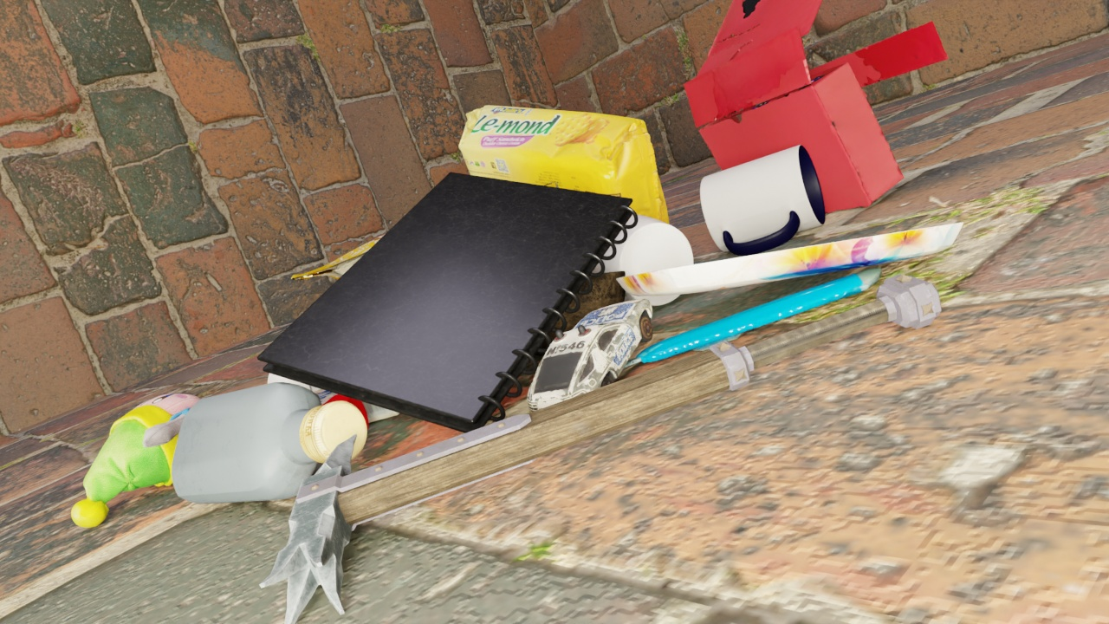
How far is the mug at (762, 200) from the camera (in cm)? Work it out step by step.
Endpoints: (705, 223), (819, 184)
Real size ≈ 11.5 cm
Apparent size = √((819 - 705)² + (223 - 184)²) = 120 px
Focal length ≈ 800 px
Distance from the camera = focal length × real size / apparent size = 800 × 11.5 / 120 = 76.7 cm
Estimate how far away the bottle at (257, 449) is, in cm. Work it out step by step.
Endpoints: (174, 449), (367, 437)
Real size ≈ 12.2 cm
Apparent size = √((367 - 174)² + (449 - 437)²) = 193 px
Distance from the camera = focal length × real size / apparent size = 800 × 12.2 / 193 = 50.6 cm
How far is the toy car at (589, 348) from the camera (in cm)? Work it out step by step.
Endpoints: (528, 405), (652, 307)
Real size ≈ 9.4 cm
Apparent size = √((652 - 528)² + (405 - 307)²) = 158 px
Distance from the camera = focal length × real size / apparent size = 800 × 9.4 / 158 = 47.6 cm
